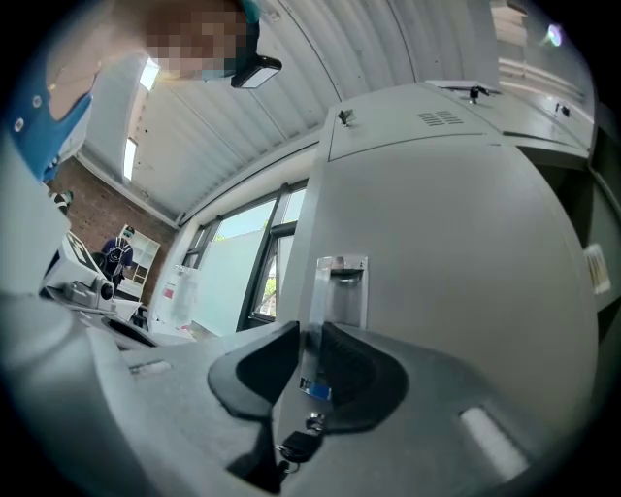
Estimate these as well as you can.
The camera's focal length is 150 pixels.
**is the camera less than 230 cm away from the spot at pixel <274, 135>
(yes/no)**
Yes.

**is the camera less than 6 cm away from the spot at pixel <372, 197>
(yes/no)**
No.

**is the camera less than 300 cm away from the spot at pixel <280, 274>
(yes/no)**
Yes.

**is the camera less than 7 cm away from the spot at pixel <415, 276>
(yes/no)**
No.

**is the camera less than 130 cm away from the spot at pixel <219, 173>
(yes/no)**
No.

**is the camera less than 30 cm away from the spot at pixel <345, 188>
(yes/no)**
Yes.

